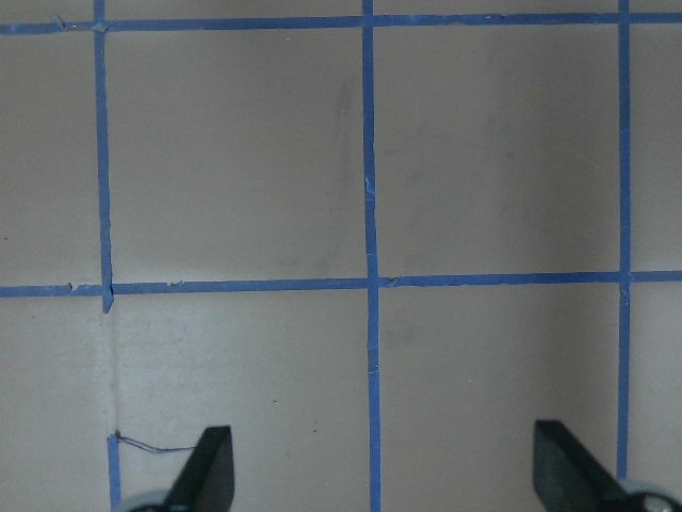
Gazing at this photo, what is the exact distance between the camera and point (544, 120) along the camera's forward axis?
0.458 meters

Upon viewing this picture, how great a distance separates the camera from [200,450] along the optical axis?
12.9cm

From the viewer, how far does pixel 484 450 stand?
1.551ft

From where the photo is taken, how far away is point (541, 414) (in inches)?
18.58

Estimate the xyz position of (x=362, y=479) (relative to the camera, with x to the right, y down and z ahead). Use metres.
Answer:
(0.019, 0.213, 0.472)

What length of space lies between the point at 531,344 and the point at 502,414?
0.072 metres

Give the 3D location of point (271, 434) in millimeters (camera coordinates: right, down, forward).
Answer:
(-68, 169, 468)

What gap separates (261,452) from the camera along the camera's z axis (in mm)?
469

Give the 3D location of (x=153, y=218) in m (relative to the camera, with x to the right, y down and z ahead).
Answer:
(-0.174, -0.035, 0.456)

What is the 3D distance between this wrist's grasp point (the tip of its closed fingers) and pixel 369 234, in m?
0.311

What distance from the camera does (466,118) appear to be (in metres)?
0.457

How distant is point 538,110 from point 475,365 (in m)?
0.244

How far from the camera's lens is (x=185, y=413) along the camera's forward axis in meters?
0.466

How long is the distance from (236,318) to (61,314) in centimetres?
16.2

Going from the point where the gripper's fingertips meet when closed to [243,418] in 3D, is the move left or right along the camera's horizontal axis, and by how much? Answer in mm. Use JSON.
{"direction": "left", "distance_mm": 106}

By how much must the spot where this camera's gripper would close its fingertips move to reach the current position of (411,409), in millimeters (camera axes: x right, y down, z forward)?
(53, 87, 309)

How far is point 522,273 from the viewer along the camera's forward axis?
465 millimetres

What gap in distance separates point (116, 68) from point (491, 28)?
0.344m

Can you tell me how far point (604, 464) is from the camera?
1.560ft

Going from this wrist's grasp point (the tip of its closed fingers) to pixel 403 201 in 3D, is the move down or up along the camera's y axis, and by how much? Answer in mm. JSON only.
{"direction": "up", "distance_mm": 109}

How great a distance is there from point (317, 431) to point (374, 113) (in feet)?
0.989

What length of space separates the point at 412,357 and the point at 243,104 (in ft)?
0.926
